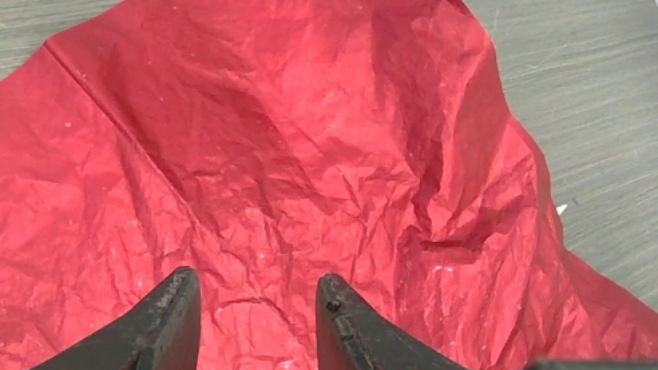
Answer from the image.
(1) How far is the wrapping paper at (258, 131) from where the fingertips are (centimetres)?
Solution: 28.5 centimetres
